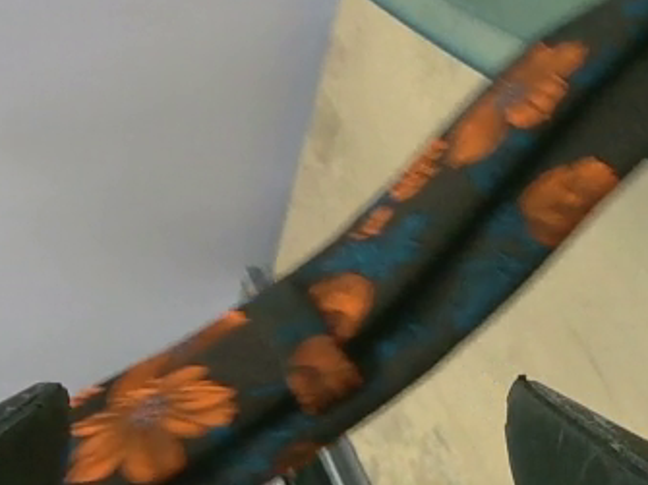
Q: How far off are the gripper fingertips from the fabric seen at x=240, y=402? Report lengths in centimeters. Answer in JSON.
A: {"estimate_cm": 2.5}
